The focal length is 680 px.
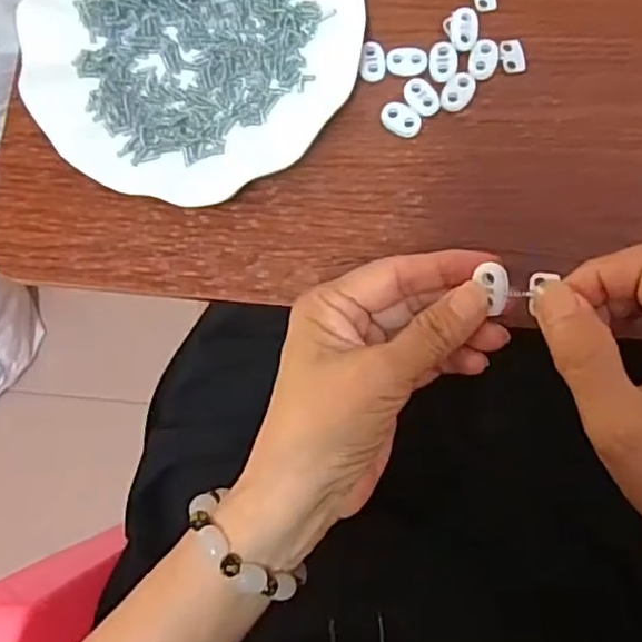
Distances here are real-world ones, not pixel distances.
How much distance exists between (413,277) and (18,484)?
84.5 cm

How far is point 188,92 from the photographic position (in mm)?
376

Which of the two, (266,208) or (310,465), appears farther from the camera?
(266,208)

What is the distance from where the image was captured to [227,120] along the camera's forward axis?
370 mm

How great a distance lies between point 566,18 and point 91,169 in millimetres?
269

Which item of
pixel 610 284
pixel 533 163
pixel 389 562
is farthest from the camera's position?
pixel 389 562

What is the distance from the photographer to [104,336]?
96.0 centimetres

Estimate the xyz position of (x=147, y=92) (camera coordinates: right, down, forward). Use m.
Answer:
(-0.096, -0.128, 0.378)

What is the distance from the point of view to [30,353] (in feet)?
2.96

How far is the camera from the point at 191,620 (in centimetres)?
28.0

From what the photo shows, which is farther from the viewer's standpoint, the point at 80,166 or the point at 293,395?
the point at 80,166

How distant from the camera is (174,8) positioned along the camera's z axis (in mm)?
383

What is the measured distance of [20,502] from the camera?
0.97 metres

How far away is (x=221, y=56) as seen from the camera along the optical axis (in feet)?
1.23

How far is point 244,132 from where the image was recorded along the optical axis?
1.198ft

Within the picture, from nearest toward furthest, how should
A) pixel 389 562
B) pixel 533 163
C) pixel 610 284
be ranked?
pixel 610 284, pixel 533 163, pixel 389 562

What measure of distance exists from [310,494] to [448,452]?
18.3 cm

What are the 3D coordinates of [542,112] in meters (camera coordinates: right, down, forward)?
(0.122, -0.114, 0.360)

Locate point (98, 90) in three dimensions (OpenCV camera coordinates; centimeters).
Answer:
(-12.2, -12.8, 37.7)

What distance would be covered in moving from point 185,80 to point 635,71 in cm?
24.6

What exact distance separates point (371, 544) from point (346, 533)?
0.02m

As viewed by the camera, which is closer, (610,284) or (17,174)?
(610,284)

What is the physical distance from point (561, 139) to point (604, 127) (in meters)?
0.02
